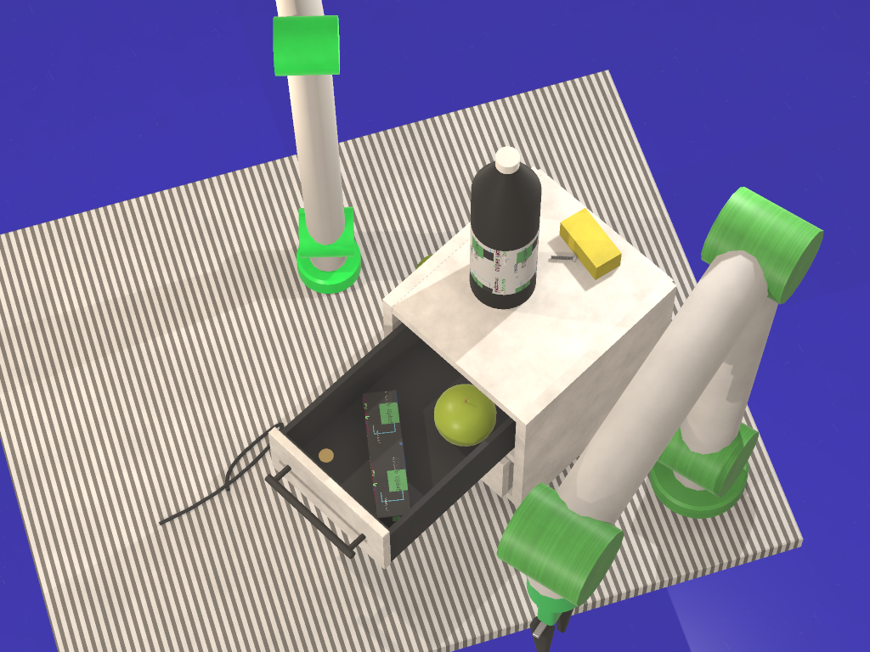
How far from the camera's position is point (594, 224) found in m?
3.581

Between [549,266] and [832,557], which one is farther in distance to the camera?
[832,557]

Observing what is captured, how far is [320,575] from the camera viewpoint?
367.4 centimetres

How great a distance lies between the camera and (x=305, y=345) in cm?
383.8

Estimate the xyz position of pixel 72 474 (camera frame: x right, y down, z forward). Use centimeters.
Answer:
(-50.0, 20.5, 374.5)

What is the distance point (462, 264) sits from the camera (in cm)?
359.1

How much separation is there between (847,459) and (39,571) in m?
1.486

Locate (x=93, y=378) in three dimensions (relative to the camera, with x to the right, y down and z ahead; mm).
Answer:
(-480, 73, 3815)

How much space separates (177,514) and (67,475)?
0.166 meters

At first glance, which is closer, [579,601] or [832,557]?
[579,601]

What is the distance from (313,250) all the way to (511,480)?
0.428 m

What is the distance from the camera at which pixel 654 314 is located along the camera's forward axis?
141.15 inches

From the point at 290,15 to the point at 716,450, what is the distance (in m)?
0.855

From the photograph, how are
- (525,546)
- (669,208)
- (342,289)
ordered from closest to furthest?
(525,546) < (342,289) < (669,208)

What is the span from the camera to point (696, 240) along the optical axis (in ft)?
15.459

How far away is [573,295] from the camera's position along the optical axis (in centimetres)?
356.9

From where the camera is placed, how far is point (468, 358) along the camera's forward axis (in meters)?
3.526
